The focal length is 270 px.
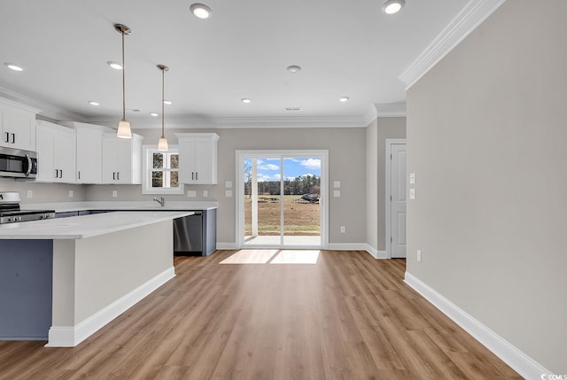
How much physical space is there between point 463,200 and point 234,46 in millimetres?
2569

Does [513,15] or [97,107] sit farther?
[97,107]

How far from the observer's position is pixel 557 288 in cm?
146

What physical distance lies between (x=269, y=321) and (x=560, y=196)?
2179mm

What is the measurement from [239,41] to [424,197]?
98.9 inches

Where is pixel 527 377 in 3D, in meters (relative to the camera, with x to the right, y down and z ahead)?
(1.48, 1.14, 1.64)

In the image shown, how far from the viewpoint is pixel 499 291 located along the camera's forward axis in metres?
1.89

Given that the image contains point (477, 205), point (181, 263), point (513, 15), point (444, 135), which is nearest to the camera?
point (513, 15)

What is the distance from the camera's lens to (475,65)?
84.9 inches

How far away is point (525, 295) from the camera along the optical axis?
1.67 meters

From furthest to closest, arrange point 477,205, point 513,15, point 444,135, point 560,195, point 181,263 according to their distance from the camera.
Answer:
point 181,263, point 444,135, point 477,205, point 513,15, point 560,195

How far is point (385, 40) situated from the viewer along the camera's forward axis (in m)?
2.61

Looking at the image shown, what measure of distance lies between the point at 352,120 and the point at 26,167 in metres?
5.33

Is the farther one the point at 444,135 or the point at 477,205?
the point at 444,135

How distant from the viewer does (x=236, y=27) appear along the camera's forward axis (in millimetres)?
2389

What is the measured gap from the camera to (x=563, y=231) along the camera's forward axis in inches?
56.4

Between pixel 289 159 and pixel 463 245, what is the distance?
11.8 ft

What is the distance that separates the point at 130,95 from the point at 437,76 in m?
4.09

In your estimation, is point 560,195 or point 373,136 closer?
point 560,195

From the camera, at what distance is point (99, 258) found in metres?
2.29

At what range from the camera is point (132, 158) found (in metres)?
5.18

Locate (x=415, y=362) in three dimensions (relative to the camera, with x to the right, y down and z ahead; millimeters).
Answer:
(887, 1157, 1811)

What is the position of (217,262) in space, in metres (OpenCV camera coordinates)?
(-1.07, 1.18, 4.39)
